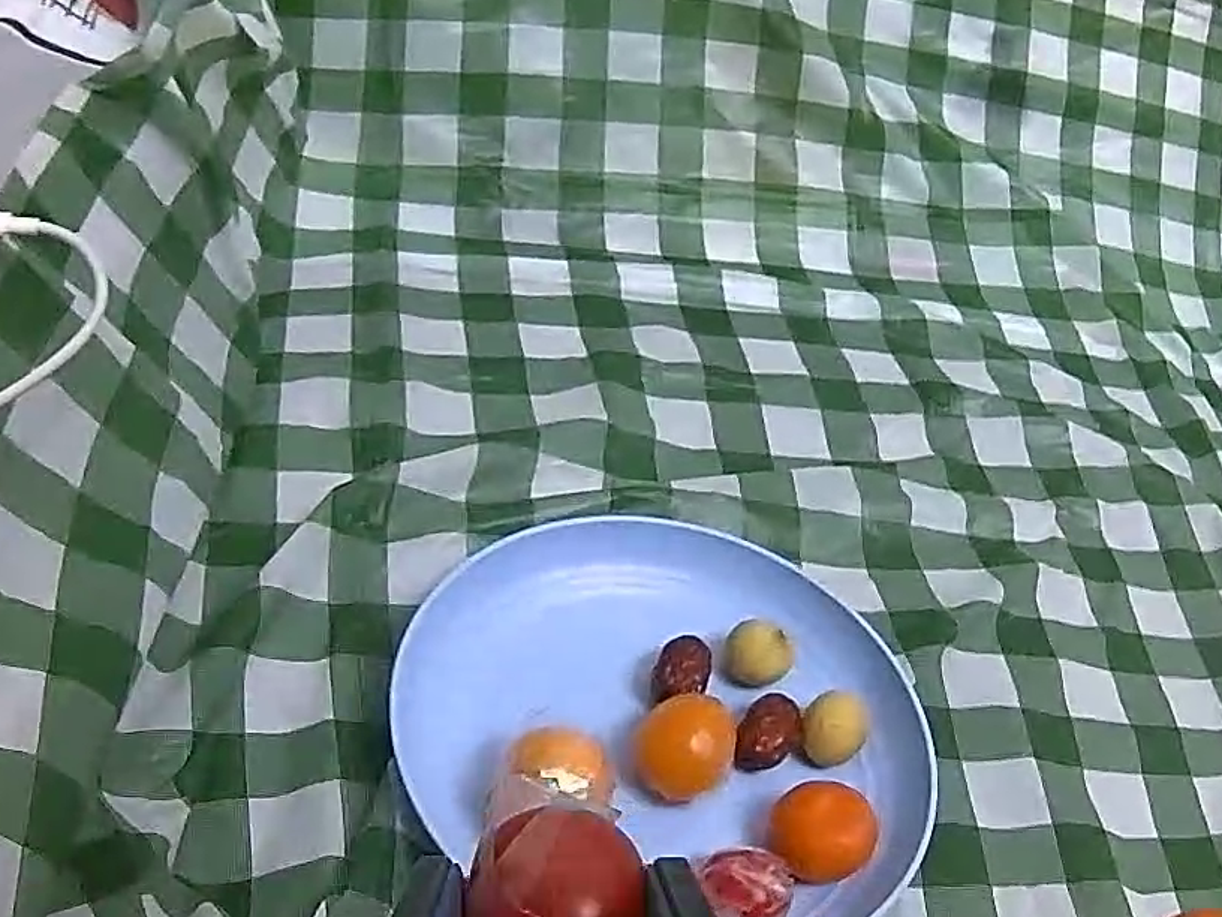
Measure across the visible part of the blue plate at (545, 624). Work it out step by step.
Real size ~ 20.2 cm
Opposite edges: (394, 662), (933, 759)
Apparent size = sqrt((933 - 394)**2 + (759 - 662)**2) = 548 px
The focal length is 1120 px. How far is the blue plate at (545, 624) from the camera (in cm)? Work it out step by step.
Distance from the camera = focal length * real size / apparent size = 1120 * 20.2 / 548 = 41.3 cm
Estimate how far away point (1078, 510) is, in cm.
54.8
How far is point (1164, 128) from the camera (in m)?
0.68
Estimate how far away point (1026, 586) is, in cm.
50.1
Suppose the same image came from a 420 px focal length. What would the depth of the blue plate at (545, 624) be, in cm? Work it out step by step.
Distance from the camera = focal length * real size / apparent size = 420 * 20.2 / 548 = 15.5 cm
